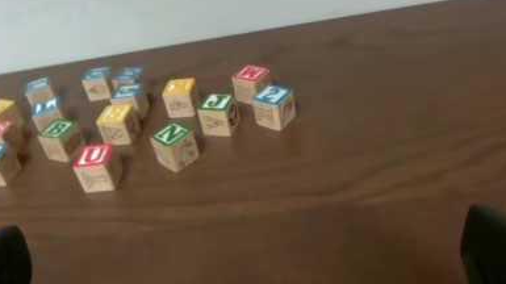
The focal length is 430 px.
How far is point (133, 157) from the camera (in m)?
0.414
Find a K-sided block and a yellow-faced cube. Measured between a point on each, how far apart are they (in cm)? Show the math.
K-sided block: pixel (175, 142), depth ≈ 37.1 cm
Yellow-faced cube: pixel (120, 126), depth ≈ 42.1 cm
Difference across the image ≈ 6.2 cm
Depth difference = 42.1 - 37.1 = 5.0 cm
Straight-line distance = √(difference across the image² + depth difference²) = √(6.2² + 5.0²) = 8.0 cm
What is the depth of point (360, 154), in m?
0.357
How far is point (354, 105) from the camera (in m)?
0.418
